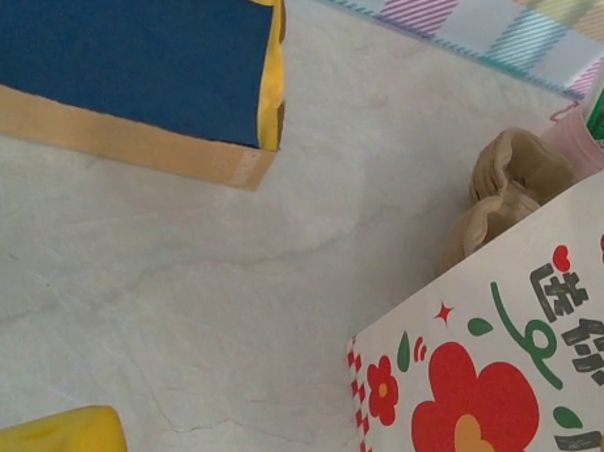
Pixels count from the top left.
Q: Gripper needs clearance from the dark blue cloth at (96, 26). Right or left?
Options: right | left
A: right
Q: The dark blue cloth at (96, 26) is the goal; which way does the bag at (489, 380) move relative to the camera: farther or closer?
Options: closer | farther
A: farther
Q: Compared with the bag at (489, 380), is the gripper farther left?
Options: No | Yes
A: Yes
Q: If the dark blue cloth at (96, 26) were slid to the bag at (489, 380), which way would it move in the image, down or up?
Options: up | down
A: down
